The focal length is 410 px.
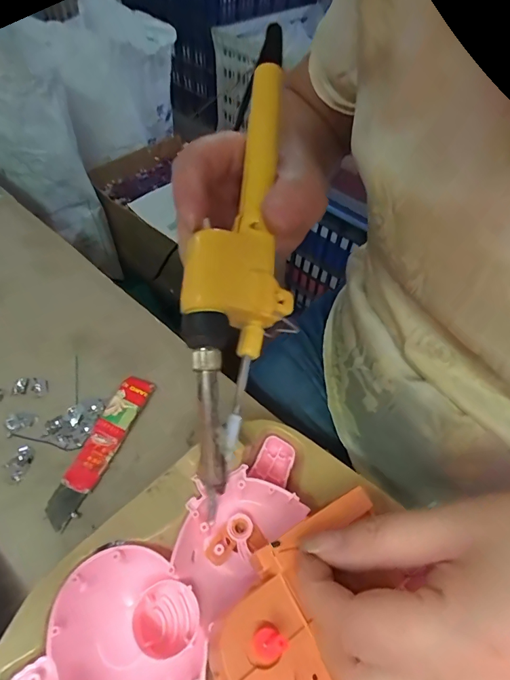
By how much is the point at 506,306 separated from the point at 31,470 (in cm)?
29.7

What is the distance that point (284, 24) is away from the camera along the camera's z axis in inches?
52.58

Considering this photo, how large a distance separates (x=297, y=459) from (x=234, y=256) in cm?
13.7

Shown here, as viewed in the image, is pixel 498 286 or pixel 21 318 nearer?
pixel 498 286

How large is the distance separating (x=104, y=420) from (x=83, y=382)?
3.8 cm

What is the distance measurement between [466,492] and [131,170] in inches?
33.22

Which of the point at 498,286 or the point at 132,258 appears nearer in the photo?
the point at 498,286

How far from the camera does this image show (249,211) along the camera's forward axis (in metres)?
0.191

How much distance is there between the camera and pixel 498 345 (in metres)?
0.225

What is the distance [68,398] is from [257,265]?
195 millimetres

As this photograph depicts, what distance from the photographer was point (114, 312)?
360 mm

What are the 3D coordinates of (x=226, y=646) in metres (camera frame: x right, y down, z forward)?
(-0.010, 0.114, 0.153)

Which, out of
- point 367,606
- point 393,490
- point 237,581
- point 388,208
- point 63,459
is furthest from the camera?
point 393,490

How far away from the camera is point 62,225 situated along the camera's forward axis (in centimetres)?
72.3

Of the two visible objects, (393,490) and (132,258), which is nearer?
(393,490)

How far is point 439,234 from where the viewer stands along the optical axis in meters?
0.224

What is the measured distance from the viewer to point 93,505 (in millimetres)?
255

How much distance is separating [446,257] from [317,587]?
17.6cm

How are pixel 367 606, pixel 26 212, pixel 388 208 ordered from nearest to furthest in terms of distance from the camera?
pixel 367 606 < pixel 388 208 < pixel 26 212

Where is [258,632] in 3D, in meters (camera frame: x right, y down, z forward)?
(0.001, 0.110, 0.155)

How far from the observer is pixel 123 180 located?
2.800 ft

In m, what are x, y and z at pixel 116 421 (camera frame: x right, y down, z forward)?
(-0.095, 0.056, 0.282)

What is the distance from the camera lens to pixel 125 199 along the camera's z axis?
0.817 metres
